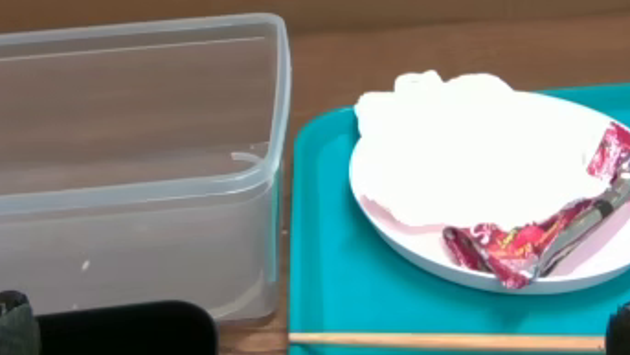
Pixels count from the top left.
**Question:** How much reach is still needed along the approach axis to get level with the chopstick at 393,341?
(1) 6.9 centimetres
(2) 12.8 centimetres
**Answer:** (2)

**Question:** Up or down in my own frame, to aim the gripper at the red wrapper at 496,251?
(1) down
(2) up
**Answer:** (1)

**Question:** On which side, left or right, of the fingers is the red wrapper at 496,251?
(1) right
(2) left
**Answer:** (1)

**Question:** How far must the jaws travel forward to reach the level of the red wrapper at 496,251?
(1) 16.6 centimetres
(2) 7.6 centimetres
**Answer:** (1)

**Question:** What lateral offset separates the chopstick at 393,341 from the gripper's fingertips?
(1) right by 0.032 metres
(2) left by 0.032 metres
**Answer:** (1)

